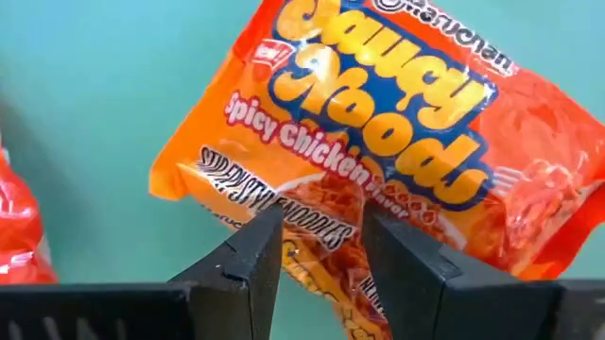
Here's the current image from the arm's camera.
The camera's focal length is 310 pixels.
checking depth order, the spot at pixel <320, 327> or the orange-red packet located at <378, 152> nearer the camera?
orange-red packet located at <378, 152>
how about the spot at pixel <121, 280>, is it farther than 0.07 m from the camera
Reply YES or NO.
YES
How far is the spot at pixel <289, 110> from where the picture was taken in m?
0.100
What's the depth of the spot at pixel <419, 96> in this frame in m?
0.095
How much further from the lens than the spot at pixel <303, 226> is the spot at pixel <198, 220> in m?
0.038
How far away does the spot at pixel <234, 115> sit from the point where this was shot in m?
0.106
